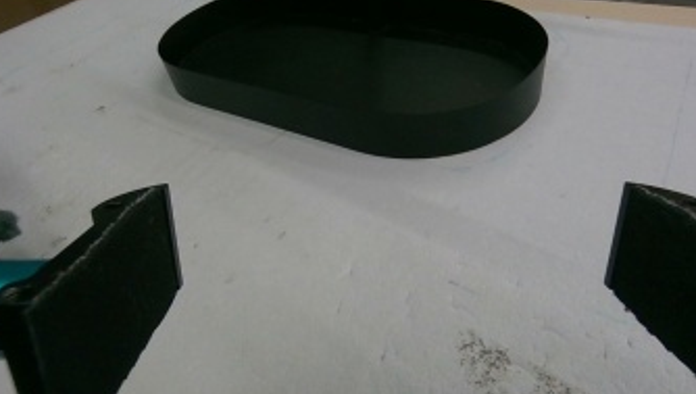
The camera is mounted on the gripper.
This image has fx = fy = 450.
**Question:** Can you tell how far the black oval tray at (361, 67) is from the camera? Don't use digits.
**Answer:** Thirty-four centimetres

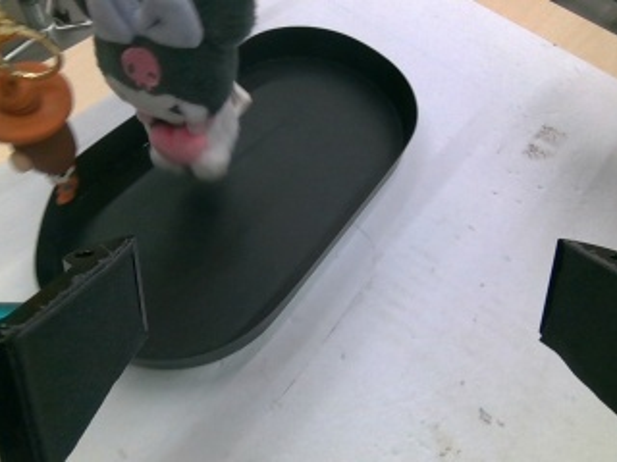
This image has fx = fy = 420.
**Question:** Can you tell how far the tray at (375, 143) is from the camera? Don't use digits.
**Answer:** Thirty-three centimetres

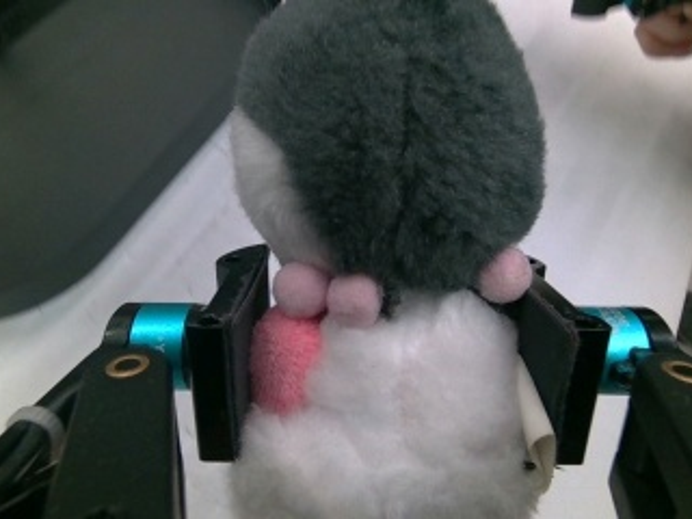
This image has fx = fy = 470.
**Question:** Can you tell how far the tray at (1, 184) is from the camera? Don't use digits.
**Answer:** Twenty-four centimetres

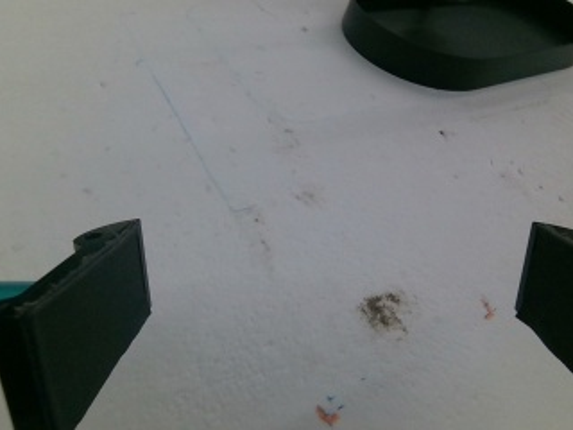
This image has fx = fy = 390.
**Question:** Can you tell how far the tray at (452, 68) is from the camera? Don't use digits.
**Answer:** Thirty centimetres

